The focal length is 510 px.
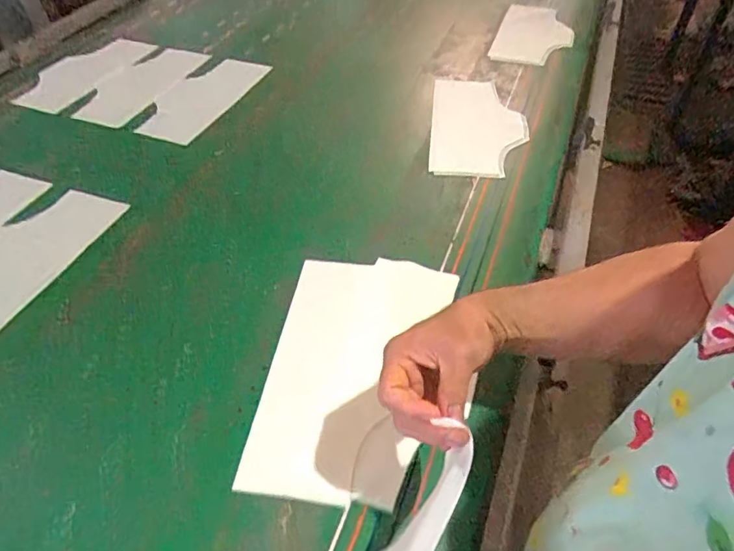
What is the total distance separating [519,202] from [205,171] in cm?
66.1

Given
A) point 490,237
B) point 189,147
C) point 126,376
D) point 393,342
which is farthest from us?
point 189,147

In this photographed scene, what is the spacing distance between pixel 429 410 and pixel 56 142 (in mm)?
1119

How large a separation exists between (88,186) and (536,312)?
3.841 ft

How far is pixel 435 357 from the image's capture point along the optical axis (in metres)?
0.438

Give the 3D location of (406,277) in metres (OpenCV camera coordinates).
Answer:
(0.054, 0.003, 0.708)

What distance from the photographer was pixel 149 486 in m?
0.536

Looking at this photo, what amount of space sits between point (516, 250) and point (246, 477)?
48.5 cm

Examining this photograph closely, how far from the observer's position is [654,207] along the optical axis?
97.45 inches

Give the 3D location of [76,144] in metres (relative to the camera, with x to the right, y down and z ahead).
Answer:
(-0.648, -0.293, 1.141)

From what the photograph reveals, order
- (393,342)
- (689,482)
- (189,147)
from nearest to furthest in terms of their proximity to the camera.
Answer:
(689,482)
(393,342)
(189,147)

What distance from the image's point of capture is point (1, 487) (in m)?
0.520

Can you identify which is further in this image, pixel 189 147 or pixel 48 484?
pixel 189 147

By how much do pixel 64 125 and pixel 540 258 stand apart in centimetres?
101.2

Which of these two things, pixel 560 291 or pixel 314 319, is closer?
pixel 560 291

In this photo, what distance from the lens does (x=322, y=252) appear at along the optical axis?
28.62 inches

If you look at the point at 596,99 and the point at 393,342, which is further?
the point at 596,99

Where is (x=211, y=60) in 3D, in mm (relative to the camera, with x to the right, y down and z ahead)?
(-380, -527, 1248)

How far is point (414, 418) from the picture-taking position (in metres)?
0.415

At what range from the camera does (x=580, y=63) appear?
118.9 centimetres

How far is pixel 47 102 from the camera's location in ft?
3.716

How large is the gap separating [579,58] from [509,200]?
1.952ft

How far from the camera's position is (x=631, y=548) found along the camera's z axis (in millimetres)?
299
